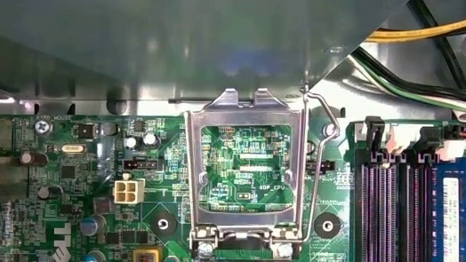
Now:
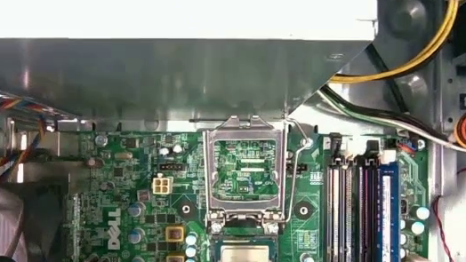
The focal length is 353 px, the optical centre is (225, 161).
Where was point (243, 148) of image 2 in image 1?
[243, 139]
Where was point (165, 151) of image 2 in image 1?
[132, 142]
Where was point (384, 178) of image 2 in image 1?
[446, 180]
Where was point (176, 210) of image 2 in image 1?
[149, 225]
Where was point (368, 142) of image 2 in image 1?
[423, 130]
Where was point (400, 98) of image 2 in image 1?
[458, 71]
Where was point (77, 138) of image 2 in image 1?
[10, 125]
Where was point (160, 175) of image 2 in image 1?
[126, 176]
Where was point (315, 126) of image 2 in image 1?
[341, 109]
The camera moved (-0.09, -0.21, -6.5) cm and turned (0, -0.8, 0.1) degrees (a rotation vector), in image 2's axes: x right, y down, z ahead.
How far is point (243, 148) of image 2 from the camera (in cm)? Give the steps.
In image 1: (243, 139)
Lens distortion: small
With the camera's turn undone = (243, 139) rotated by (0, 0.8, -0.1) degrees = (248, 139)
Shift in y = 139 - 148 = -9 px, too small to triangulate
Depth by eye: about 22.7 cm
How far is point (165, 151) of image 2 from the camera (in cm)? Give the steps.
In image 1: (132, 142)
Lens distortion: small
With the camera's turn undone = (132, 142) rotated by (0, 0.8, -0.1) degrees = (137, 142)
Shift in x = 137 - 165 = -28 px
Pixels from centre = 137 - 225 = -88 px
Depth = (focal length * move right - pixels from centre * move ahead) / shift = (353 * (-0.09) - (-88) * (-6.5)) / (-28) = (-31.77 - 572) / (-28) = -603.77 / (-28) = 21.6 cm
